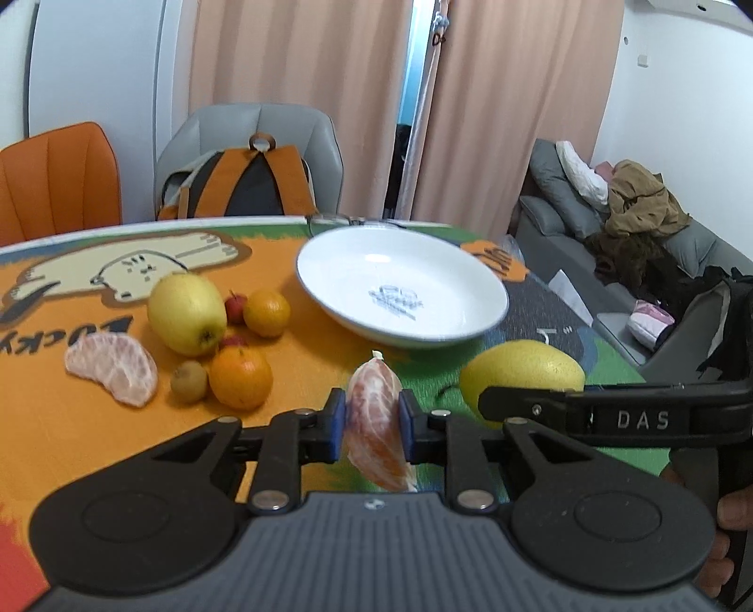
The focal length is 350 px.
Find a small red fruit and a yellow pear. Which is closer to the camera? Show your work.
Small red fruit: pixel (234, 304), depth ≈ 27.9 cm
Yellow pear: pixel (187, 313), depth ≈ 21.7 cm
Comparison: 21.7 < 27.9
Closer to the camera: yellow pear
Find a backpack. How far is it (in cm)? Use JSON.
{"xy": [265, 177], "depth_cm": 69.2}
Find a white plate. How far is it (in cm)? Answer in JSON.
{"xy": [398, 287], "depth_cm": 36.7}
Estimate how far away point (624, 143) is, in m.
1.786
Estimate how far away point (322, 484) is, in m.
0.184
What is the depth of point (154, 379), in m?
0.208
